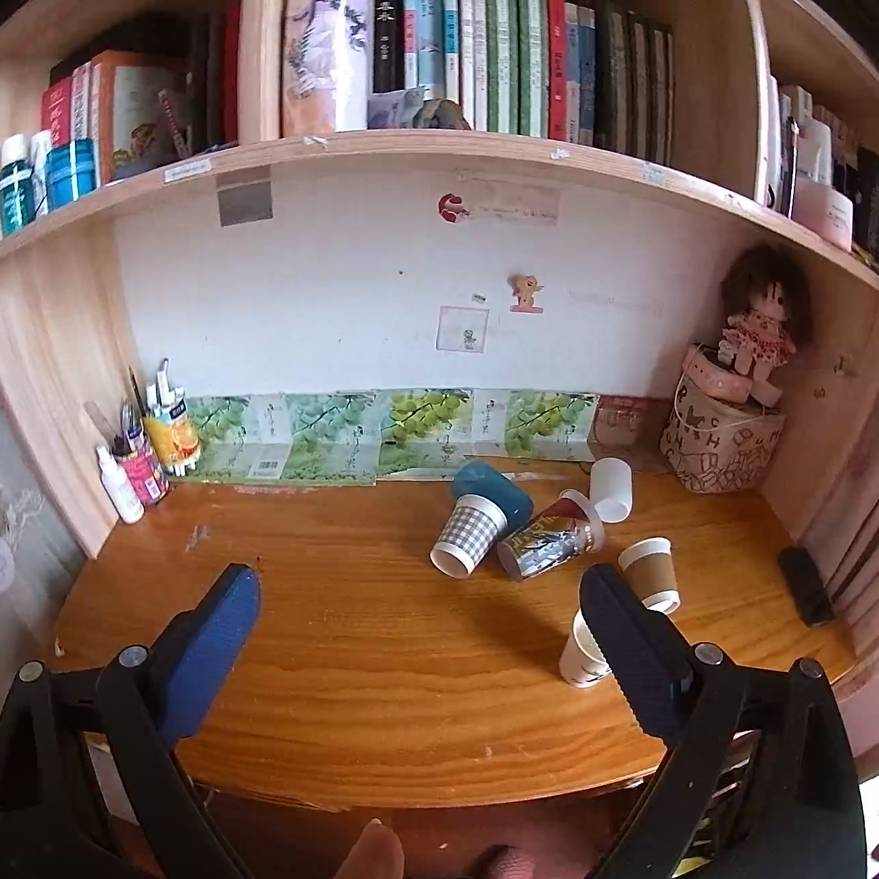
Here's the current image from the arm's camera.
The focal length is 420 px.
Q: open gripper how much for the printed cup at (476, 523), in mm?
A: 59 mm
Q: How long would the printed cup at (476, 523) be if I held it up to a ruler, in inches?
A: 4.0 in
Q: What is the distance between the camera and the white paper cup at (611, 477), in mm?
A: 561 mm
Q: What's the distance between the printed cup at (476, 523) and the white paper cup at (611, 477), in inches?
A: 9.2 in
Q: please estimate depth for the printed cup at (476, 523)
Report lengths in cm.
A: 48.3 cm
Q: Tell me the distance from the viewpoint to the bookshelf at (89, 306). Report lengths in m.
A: 0.448 m
